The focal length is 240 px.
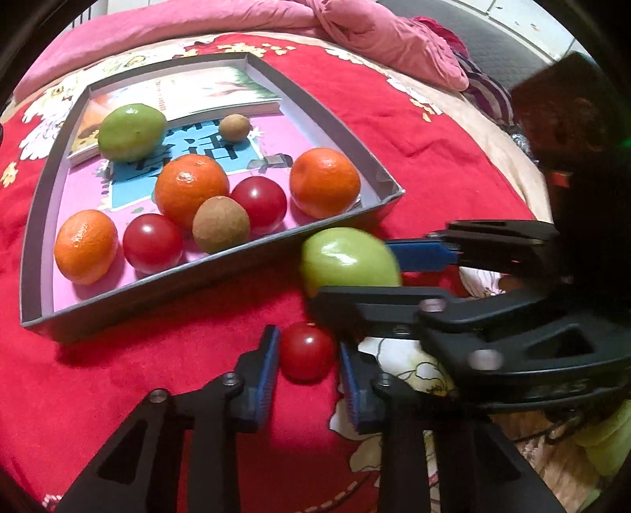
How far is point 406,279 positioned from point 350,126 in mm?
165

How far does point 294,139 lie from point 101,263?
0.17m

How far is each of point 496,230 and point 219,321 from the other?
6.45 inches

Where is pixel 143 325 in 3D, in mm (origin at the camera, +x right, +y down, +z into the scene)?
(-81, 27, 96)

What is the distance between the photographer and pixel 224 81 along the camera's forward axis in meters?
0.20

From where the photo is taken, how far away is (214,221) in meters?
0.09

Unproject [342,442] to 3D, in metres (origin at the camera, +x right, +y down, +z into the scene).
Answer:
(0.016, 0.086, 0.099)

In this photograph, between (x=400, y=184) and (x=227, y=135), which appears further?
(x=400, y=184)

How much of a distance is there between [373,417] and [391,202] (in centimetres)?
11.6

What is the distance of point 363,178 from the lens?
162 millimetres

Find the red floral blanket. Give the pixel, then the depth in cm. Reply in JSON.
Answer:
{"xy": [434, 158], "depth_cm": 24.4}

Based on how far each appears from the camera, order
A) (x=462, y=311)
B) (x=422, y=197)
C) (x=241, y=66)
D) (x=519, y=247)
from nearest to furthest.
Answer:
1. (x=462, y=311)
2. (x=519, y=247)
3. (x=422, y=197)
4. (x=241, y=66)

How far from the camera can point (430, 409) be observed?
6.1 cm

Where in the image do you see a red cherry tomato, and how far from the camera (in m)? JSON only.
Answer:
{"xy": [306, 350], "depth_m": 0.103}

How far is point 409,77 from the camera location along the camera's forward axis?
1.601 ft

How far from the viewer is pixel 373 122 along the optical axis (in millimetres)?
231

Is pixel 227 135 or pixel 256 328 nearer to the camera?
pixel 256 328

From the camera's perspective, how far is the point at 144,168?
0.13m

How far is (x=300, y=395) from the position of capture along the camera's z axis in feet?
0.35
